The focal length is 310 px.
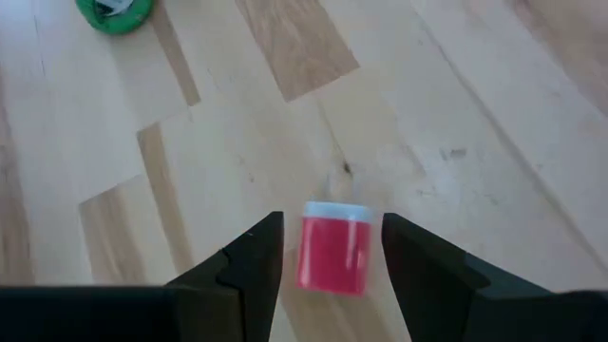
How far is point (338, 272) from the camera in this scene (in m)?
0.12

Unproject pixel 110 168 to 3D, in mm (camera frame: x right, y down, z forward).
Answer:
(-111, -2, 178)

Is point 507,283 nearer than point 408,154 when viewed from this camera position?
Yes

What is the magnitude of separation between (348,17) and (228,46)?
0.243ft

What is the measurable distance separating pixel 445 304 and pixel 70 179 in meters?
0.20

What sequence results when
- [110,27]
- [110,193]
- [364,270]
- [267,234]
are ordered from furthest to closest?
1. [110,27]
2. [110,193]
3. [364,270]
4. [267,234]

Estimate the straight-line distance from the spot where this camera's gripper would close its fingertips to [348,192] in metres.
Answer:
0.05

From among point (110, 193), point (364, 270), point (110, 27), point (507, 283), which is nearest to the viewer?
point (507, 283)

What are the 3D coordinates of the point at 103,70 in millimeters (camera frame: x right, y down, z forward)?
(-129, -65, 198)

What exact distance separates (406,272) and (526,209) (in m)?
0.09

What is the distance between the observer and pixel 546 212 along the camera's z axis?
0.14 meters

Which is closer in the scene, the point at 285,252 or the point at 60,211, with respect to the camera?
the point at 285,252

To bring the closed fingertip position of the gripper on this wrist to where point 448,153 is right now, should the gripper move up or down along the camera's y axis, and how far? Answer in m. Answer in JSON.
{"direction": "up", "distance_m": 0.028}

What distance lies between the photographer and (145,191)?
17.1 cm

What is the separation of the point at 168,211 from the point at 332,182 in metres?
0.09

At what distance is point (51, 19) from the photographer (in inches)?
8.54

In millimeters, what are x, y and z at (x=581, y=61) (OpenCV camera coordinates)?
(141, -56, 156)

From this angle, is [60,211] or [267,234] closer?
[267,234]

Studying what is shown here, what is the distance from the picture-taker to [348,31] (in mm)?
180

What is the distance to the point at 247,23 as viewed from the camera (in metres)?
0.19

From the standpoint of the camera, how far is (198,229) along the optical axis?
160 mm

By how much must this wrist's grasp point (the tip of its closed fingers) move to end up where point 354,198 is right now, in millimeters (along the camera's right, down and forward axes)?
(15, -6, 44)

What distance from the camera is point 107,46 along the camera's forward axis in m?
0.20

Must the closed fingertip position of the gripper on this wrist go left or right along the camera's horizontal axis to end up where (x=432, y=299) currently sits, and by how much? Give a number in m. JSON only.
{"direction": "right", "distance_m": 0.020}

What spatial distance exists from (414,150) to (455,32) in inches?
2.90

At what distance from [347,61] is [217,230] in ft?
0.38

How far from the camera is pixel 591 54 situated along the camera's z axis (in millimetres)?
156
